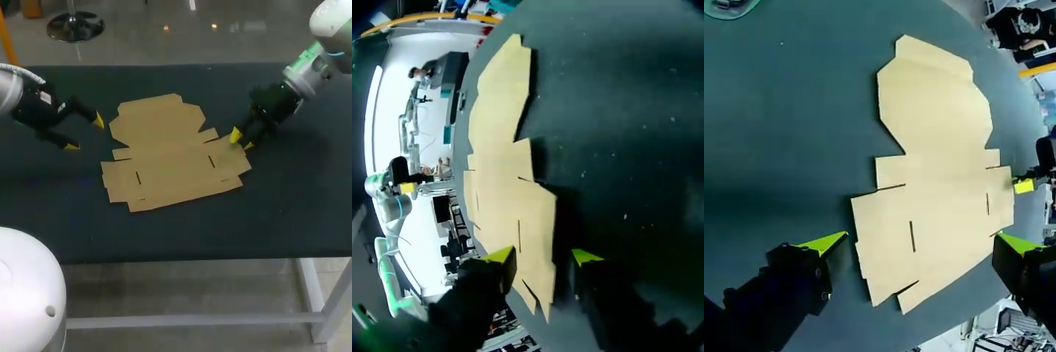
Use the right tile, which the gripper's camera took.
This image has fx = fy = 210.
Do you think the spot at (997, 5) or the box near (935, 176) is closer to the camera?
The box near (935, 176) is nearer.
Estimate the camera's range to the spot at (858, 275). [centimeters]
It's roughly 22.2 centimeters from the lens.
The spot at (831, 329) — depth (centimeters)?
19.7 centimeters or so.
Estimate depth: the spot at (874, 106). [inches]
The spot at (874, 106) sits about 9.4 inches away.
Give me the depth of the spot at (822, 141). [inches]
The depth is 8.2 inches.
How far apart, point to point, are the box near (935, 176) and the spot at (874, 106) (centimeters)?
Approximately 13.0 centimeters.
